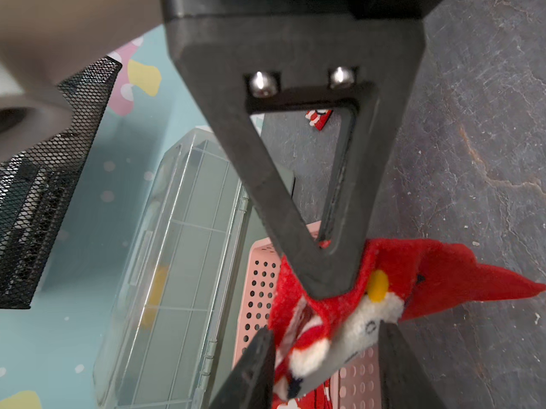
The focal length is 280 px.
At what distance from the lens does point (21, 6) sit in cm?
7.4

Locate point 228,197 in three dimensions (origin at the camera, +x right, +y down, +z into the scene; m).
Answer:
(-0.069, -0.013, 0.498)

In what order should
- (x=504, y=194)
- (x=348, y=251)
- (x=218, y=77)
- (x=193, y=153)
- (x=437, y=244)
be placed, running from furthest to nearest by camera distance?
(x=193, y=153)
(x=504, y=194)
(x=437, y=244)
(x=348, y=251)
(x=218, y=77)

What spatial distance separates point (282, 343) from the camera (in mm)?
102

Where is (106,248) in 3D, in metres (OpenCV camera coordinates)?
(-0.314, 0.077, 0.631)

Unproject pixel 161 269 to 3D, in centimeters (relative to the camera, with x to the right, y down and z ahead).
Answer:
(-15.2, 8.4, 44.7)

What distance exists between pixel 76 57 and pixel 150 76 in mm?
732

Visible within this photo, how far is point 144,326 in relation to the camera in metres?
0.432

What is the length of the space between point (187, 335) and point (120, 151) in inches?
16.23

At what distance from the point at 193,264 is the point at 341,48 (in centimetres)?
43.3

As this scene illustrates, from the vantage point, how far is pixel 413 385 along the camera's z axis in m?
0.066

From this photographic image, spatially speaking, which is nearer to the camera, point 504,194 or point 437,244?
point 437,244

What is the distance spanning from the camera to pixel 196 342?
1.483ft

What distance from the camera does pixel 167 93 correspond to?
74.8 centimetres

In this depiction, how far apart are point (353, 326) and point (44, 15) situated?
4.73 inches

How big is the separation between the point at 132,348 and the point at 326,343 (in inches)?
15.90

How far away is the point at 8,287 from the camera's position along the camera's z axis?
416mm

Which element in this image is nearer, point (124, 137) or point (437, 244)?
point (437, 244)

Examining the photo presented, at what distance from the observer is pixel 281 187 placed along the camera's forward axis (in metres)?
0.079

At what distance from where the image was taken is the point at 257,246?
0.474m

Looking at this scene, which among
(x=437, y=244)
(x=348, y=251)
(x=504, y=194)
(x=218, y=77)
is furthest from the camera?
(x=504, y=194)

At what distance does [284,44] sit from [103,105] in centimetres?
52.9

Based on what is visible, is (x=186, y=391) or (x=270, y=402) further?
(x=186, y=391)
